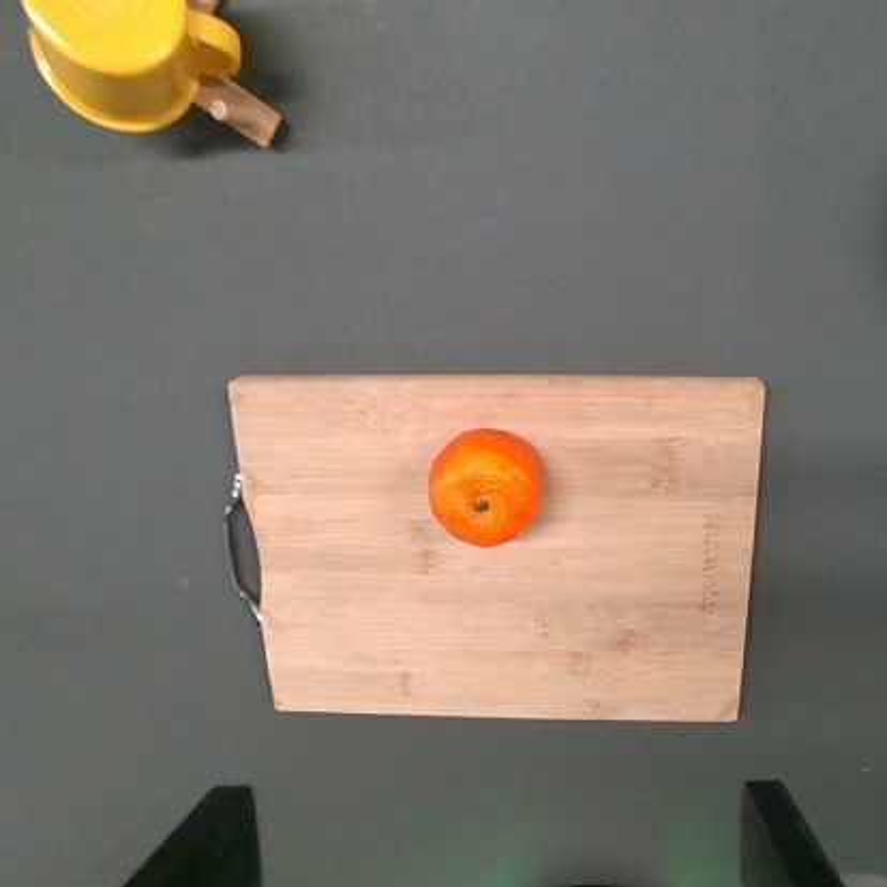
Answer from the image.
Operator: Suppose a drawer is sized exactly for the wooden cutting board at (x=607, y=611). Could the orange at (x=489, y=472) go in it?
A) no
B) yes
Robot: B
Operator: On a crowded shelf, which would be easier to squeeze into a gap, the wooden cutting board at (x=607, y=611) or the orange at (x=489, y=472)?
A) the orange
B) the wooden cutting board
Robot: A
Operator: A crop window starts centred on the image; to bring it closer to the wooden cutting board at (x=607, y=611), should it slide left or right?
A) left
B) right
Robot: B
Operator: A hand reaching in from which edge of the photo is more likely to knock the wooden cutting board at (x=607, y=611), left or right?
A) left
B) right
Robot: B
